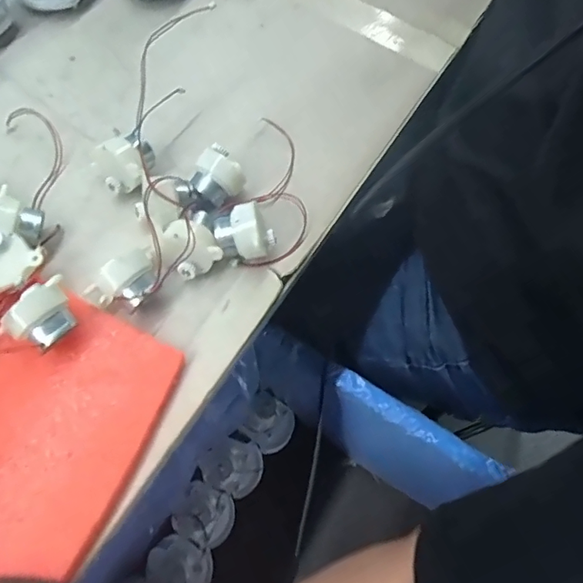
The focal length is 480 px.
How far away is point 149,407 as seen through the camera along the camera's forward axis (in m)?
0.236

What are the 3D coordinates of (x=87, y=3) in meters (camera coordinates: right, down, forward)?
(-0.155, -0.218, 0.342)

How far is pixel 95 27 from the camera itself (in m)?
0.339

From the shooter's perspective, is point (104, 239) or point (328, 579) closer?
point (104, 239)

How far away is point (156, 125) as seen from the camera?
31.0cm

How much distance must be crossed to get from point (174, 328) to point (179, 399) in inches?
1.57

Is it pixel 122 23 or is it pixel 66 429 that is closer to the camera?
pixel 66 429

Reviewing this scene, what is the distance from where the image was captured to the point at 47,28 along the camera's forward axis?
33.0cm

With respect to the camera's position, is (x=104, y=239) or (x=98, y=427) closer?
(x=98, y=427)

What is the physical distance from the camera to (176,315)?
266mm

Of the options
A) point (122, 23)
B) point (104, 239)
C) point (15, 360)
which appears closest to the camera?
point (15, 360)

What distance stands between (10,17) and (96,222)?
0.178 meters

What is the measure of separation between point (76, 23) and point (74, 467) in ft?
1.022

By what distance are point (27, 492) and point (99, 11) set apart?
0.335 meters

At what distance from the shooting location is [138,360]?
0.243 metres

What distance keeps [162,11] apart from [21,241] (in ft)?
0.735

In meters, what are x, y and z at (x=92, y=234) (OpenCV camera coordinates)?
(-0.121, -0.035, 0.279)

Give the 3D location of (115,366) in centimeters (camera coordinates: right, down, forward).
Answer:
(-9.0, 3.8, 23.9)

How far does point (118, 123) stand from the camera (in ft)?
0.996

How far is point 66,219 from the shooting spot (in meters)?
0.280

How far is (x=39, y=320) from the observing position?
218mm

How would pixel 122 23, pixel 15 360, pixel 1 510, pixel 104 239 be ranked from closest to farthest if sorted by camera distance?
pixel 1 510 < pixel 15 360 < pixel 104 239 < pixel 122 23
